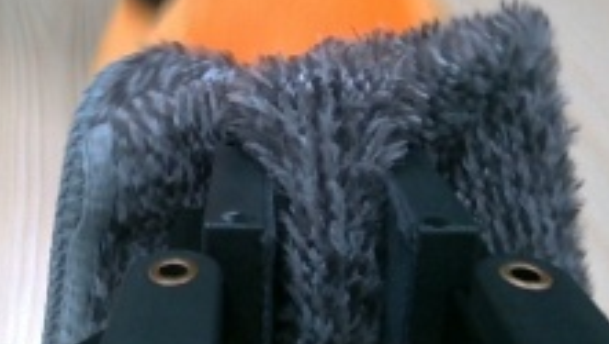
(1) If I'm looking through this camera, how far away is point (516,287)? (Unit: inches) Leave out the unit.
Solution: 2.7
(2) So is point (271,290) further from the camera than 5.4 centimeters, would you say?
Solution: yes
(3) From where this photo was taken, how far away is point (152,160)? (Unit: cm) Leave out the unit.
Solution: 8.5
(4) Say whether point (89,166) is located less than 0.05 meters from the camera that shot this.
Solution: no
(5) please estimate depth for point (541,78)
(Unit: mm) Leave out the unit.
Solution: 88
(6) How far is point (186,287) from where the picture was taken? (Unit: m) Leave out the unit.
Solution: 0.065
